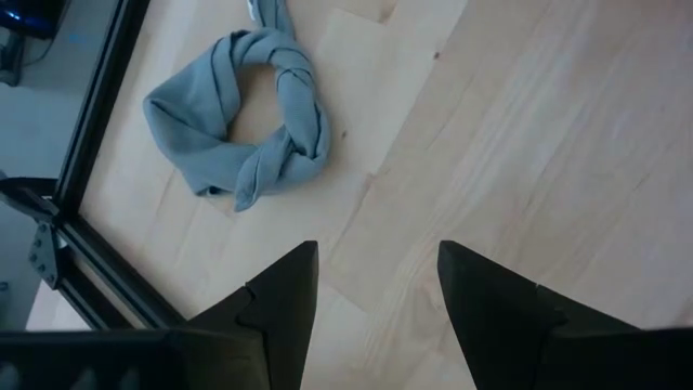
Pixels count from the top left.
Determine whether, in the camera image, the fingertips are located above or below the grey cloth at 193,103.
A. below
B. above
A
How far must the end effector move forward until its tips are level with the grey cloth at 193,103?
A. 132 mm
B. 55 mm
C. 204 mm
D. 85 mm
C
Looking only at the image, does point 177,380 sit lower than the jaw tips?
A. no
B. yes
B
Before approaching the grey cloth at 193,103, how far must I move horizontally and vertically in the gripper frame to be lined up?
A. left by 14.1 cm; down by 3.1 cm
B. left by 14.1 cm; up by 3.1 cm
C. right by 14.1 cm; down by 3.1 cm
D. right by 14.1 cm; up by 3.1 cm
B
